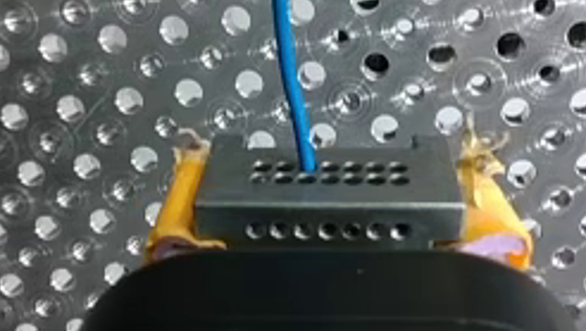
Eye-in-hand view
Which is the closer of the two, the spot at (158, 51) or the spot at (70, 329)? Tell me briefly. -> the spot at (158, 51)
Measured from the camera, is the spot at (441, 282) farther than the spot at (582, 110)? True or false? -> False.
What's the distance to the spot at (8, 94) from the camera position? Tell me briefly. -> The depth is 9.4 inches.
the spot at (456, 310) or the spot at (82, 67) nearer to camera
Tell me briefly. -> The nearer one is the spot at (456, 310).
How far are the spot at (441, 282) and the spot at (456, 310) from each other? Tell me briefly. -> About 0.2 inches, straight-line.
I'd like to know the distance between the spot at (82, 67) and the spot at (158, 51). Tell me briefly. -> About 1.0 inches, straight-line.
